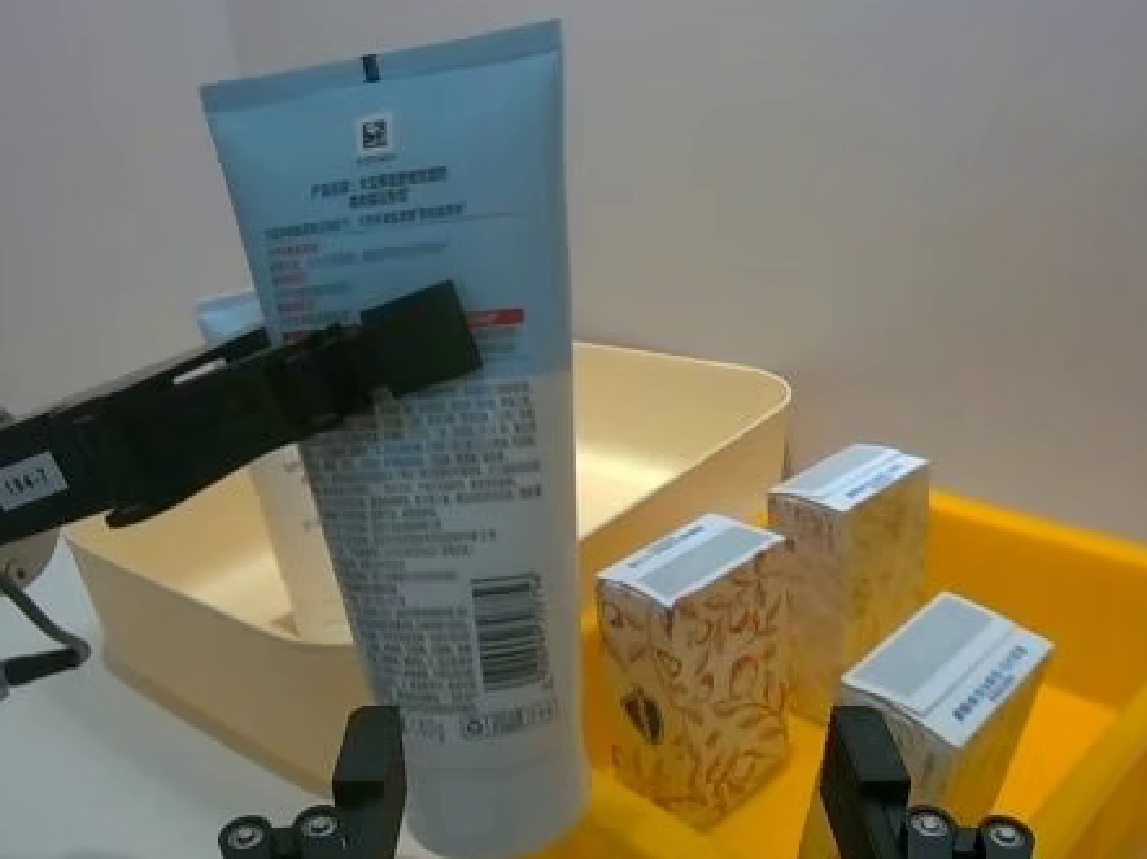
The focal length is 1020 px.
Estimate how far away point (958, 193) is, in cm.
47.5
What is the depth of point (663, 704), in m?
0.340
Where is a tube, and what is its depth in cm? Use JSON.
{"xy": [385, 172], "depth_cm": 19.6}
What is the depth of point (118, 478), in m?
0.197
